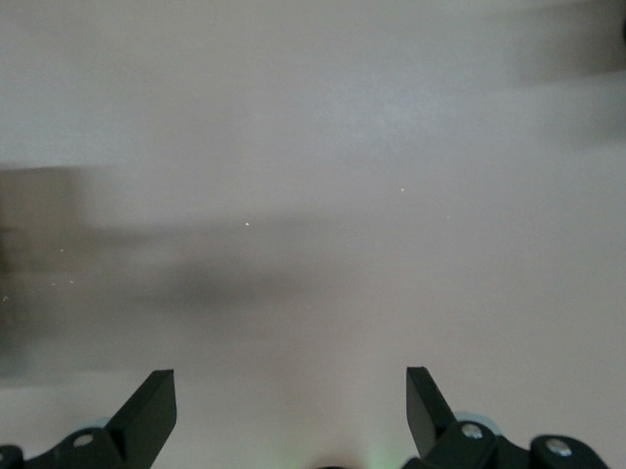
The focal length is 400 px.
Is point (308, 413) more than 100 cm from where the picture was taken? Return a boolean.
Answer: false
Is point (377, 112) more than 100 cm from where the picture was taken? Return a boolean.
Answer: false
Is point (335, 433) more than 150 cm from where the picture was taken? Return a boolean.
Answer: false
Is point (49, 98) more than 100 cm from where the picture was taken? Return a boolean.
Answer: false
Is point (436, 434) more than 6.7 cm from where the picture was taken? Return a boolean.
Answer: true
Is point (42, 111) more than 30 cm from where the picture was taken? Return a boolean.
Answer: true
